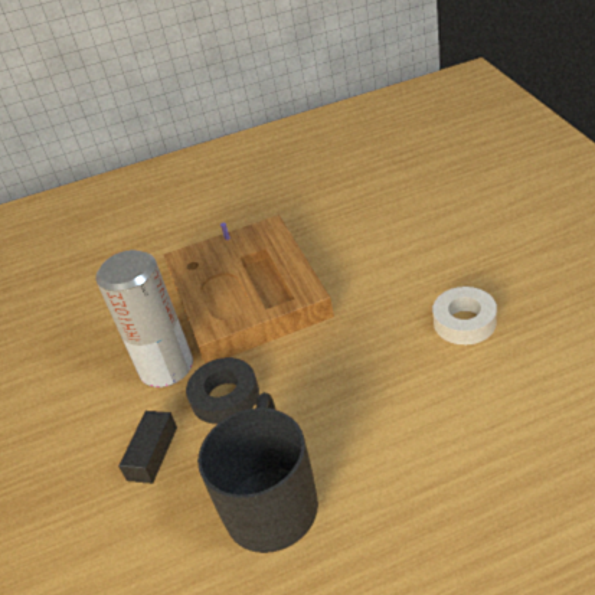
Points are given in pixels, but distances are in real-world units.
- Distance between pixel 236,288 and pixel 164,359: 12.0 centimetres
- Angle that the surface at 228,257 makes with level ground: 0°
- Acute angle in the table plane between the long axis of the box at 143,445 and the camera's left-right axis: 76°
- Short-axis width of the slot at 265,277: 3.1 centimetres
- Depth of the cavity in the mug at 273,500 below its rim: 7.7 centimetres
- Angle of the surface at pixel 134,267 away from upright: 90°
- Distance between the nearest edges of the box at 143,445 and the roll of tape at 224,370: 1.9 centimetres
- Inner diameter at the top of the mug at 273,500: 7.6 centimetres
